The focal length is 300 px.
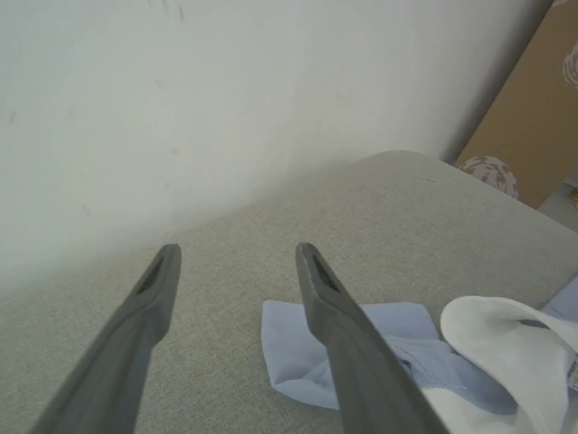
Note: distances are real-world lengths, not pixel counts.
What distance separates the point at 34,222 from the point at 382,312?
0.392 m

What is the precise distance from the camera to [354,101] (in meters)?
0.522

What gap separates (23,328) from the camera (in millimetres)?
220

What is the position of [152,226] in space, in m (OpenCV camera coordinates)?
(-0.204, 0.015, 0.418)

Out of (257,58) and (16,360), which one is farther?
(257,58)

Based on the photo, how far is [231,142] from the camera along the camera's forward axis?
41.5 cm

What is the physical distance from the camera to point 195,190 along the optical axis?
42.9cm

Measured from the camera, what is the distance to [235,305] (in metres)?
0.265

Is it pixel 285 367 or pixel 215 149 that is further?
pixel 215 149

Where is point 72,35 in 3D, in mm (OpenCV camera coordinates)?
(-192, -162, 231)

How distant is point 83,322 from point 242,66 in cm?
32.3

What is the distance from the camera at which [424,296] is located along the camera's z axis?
0.305m

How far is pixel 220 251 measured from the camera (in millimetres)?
320

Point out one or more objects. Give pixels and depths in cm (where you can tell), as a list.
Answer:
- brown board (559,109)
- garment (300,356): 23.6 cm

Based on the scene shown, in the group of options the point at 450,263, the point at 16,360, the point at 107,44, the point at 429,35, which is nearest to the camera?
the point at 16,360

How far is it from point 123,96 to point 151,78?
0.036 metres

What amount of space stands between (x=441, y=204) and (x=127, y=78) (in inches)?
17.02

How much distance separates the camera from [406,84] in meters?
0.581
